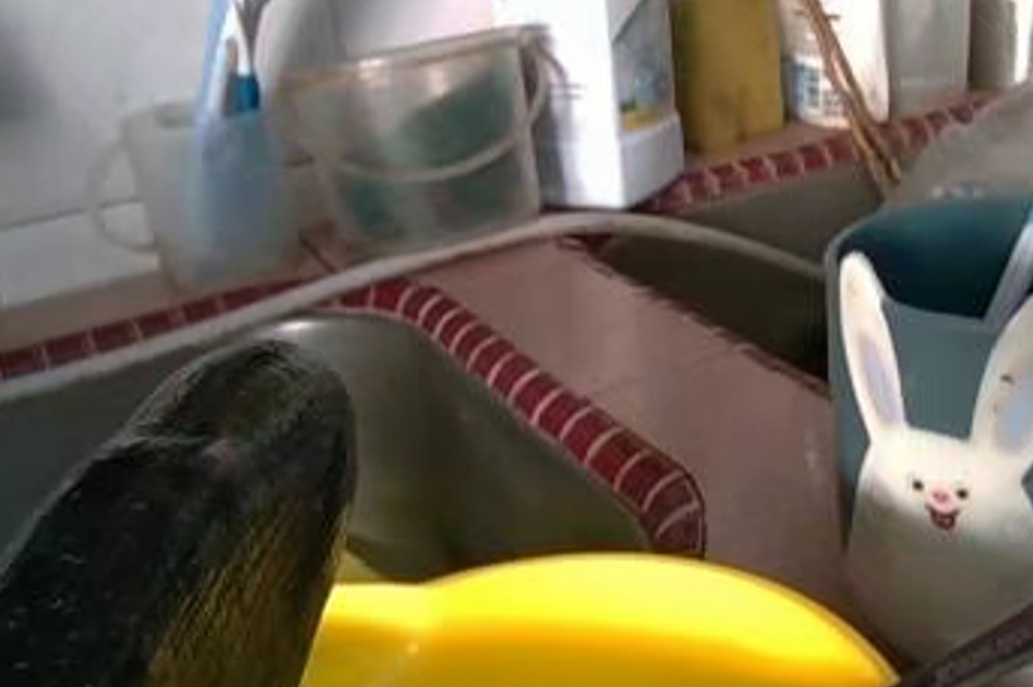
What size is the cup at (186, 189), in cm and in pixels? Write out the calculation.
Real size ≈ 9.2 cm
Edge pixels: (167, 103), (208, 289)
Apparent size = √((208 − 167)² + (289 − 103)²) = 190 px
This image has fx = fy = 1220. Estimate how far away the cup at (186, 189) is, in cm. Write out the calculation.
Distance = focal length × real size ÷ apparent size = 1220 × 9.2 ÷ 190 = 59.1 cm
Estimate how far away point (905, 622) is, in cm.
27.8
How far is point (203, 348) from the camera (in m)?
0.532
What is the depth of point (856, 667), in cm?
20.1
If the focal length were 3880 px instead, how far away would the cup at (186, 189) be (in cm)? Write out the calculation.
Distance = focal length × real size ÷ apparent size = 3880 × 9.2 ÷ 190 = 187.9 cm
